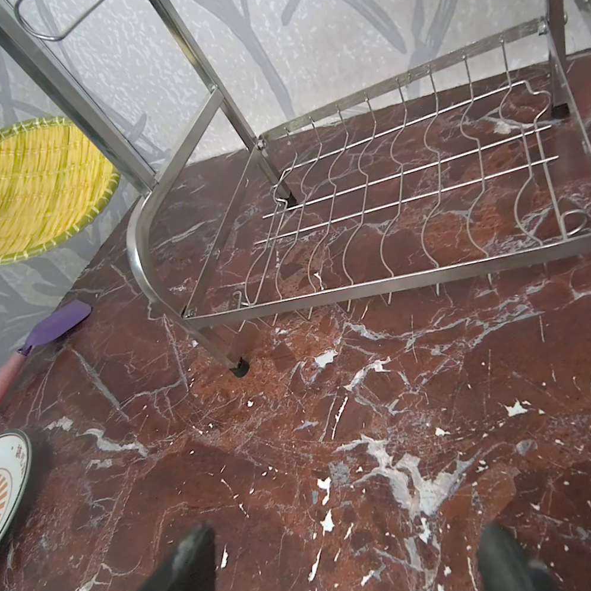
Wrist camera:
(1) How far off is the dish rack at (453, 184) from the hand's fingertips?
Solution: roughly 37.4 cm
